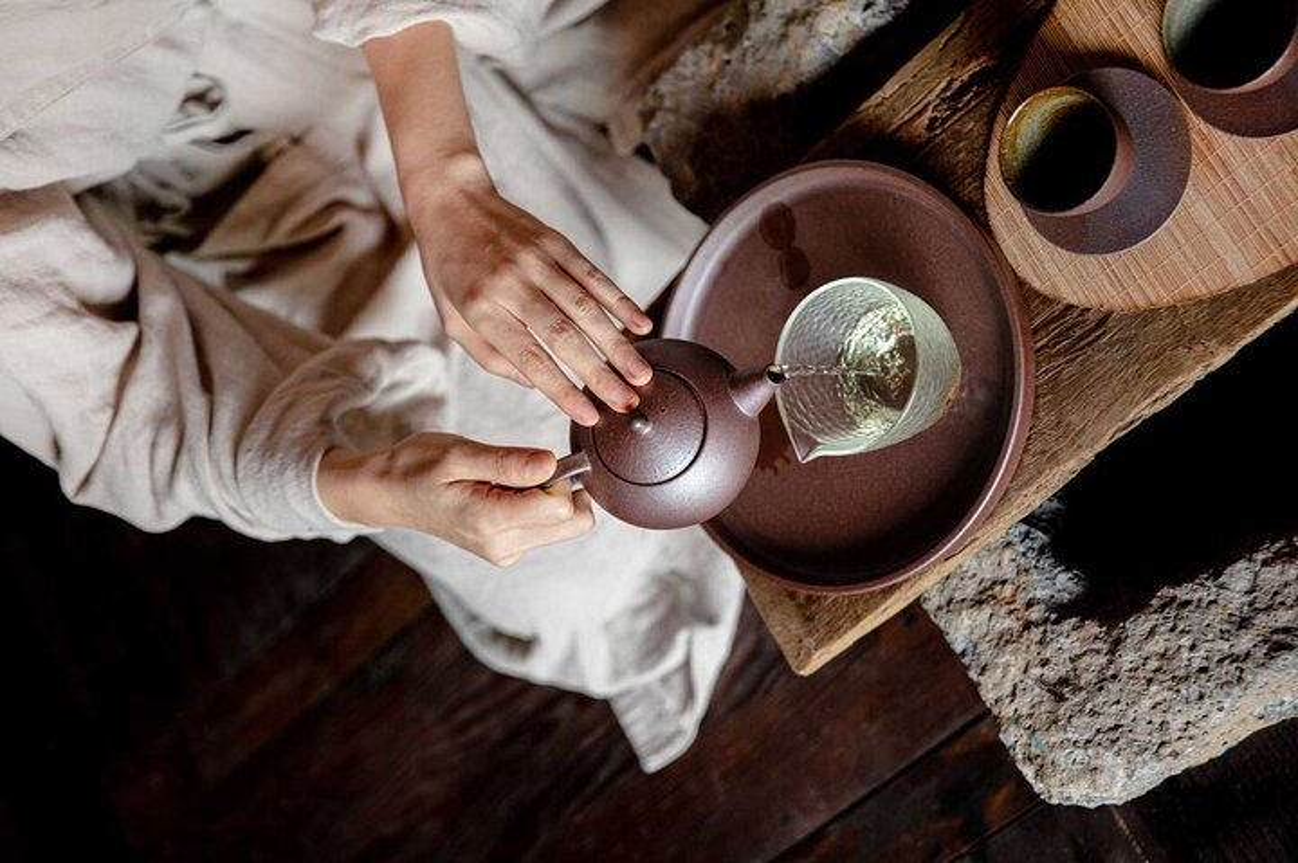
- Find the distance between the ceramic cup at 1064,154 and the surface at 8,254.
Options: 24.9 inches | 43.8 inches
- 24.9 inches
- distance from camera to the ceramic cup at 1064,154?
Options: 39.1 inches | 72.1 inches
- 39.1 inches
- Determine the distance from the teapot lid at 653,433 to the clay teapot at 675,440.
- 0.5 inches
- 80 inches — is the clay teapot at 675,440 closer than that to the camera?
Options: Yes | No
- Yes
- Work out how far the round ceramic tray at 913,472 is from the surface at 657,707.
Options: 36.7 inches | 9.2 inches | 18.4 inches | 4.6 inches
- 18.4 inches
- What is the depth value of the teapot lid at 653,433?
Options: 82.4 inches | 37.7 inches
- 37.7 inches
